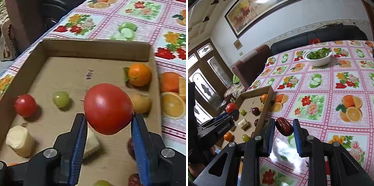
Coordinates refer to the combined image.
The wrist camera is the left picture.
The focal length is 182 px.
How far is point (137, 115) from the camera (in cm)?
11.7
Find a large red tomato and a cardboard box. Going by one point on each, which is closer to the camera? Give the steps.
Large red tomato: pixel (108, 107), depth ≈ 10.8 cm
Cardboard box: pixel (97, 48), depth ≈ 31.3 cm
Depths: 10.8 < 31.3
Closer to the camera: large red tomato
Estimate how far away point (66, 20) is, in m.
0.444
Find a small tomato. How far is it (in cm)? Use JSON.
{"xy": [25, 105], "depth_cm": 22.5}
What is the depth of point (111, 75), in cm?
29.2
